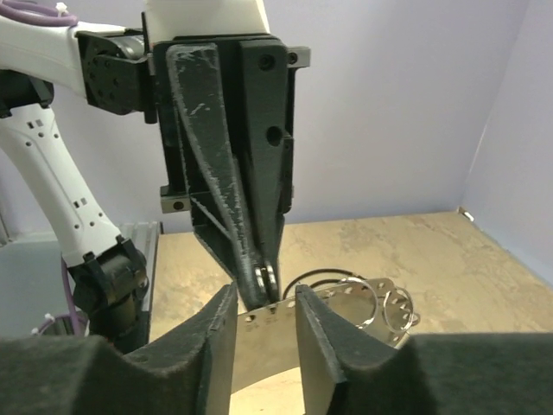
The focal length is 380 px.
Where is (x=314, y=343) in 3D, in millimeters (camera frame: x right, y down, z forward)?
(8, 29, 80)

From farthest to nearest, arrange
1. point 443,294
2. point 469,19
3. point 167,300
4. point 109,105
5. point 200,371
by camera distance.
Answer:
point 469,19 → point 443,294 → point 167,300 → point 109,105 → point 200,371

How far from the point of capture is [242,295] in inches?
6.33

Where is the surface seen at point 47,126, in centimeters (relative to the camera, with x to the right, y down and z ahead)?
(-27.5, -9.7, 44.3)

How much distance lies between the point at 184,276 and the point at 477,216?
0.696 metres

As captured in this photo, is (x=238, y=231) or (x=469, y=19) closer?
(x=238, y=231)

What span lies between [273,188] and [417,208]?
849 mm

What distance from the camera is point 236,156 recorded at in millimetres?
174

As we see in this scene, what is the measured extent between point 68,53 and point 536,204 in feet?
2.702

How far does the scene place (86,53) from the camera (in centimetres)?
29.1

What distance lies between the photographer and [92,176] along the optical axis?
2.398ft

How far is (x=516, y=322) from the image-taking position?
1.994 ft

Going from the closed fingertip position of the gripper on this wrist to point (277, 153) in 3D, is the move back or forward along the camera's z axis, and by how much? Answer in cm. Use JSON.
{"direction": "forward", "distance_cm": 2.7}

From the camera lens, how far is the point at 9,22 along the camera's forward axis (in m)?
0.337

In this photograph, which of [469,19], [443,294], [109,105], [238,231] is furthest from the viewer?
[469,19]

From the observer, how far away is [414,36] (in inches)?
28.57

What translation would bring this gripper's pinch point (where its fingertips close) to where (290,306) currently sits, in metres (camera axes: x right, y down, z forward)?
(0.010, 0.014, 0.011)

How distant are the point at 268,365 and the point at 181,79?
0.428ft

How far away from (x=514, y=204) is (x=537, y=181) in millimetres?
74

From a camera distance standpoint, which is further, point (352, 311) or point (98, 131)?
point (98, 131)

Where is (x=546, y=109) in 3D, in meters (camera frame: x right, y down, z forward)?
(0.512, -0.186, 0.713)

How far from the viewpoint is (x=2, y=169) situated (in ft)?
2.241

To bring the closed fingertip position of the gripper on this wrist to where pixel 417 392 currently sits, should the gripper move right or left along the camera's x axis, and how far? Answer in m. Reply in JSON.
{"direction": "right", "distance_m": 0.017}

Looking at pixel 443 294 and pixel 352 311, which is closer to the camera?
pixel 352 311

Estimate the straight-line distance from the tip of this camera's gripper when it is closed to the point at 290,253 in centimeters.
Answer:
60.3

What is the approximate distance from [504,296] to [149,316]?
1.991 ft

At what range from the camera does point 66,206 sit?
0.448 meters
